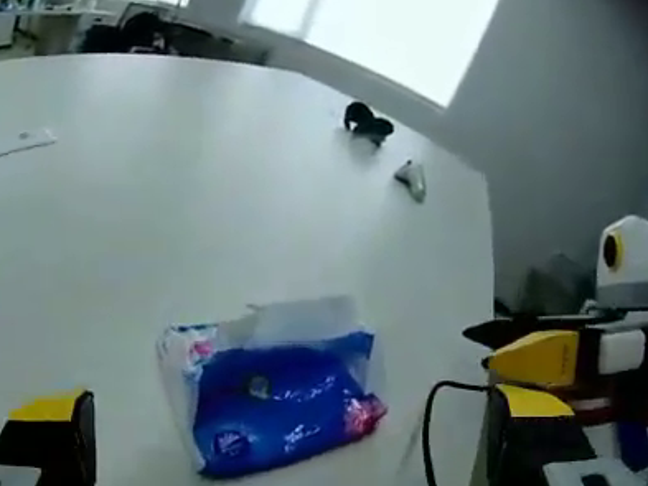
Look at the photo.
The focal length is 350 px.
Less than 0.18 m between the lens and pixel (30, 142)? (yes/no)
No

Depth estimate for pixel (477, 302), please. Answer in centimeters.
Approximately 44.8 cm

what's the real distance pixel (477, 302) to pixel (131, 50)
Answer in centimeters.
Approximately 256.3 cm

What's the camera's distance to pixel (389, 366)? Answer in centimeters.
Approximately 28.4 cm

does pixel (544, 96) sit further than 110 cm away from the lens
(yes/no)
Yes

